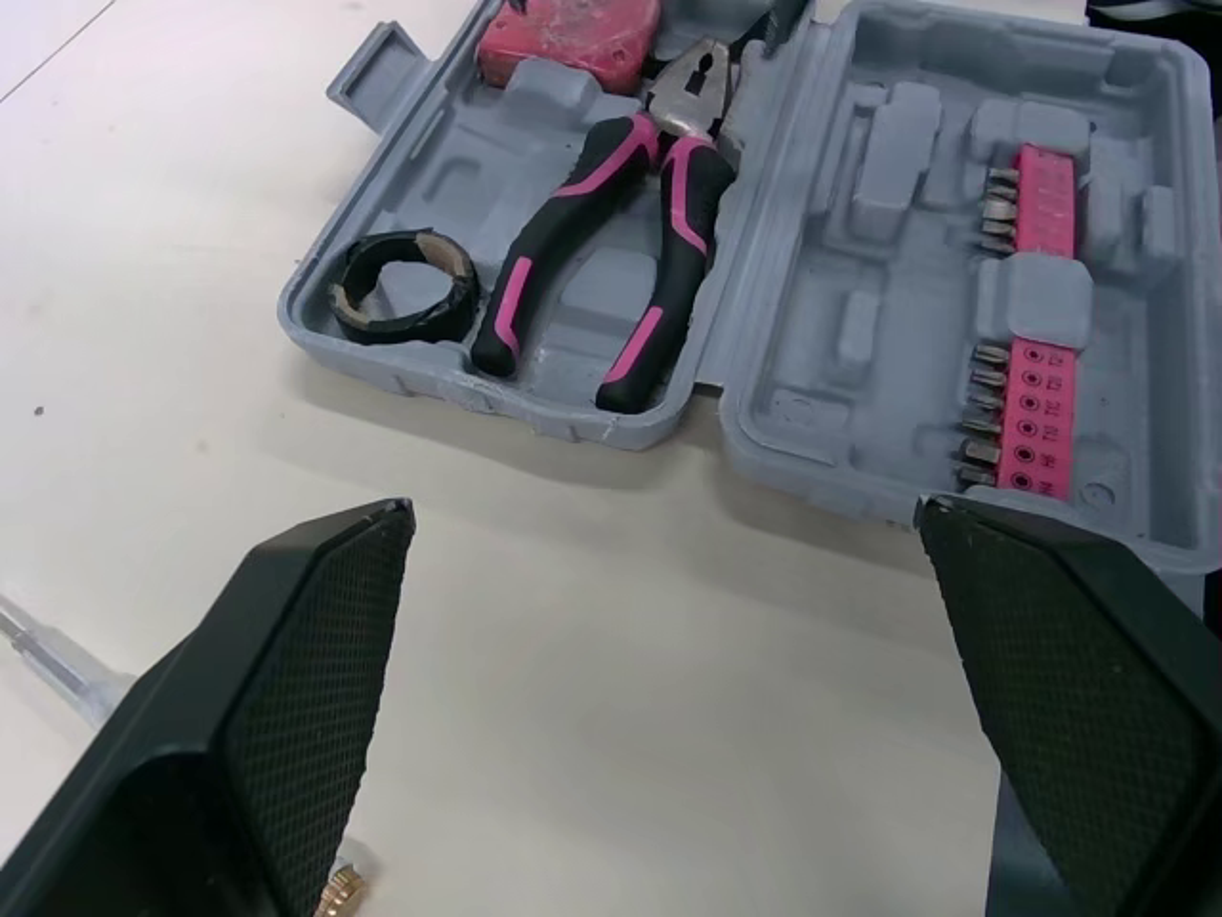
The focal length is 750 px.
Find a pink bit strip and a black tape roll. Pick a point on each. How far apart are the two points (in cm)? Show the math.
Pink bit strip: at (642, 134), depth ≈ 24.8 cm
Black tape roll: at (447, 319), depth ≈ 22.2 cm
Gap in the image plane ≈ 8.9 cm
Depth gap = 24.8 - 22.2 = 2.6 cm
Total distance = sqrt(gap in the image plane^2 + depth gap^2) = sqrt(8.9^2 + 2.6^2) = 9.3 cm
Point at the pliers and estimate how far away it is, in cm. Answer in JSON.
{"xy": [690, 96], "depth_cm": 26.3}
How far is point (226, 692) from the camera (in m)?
0.058
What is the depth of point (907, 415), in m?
0.208
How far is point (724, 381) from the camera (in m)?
0.202
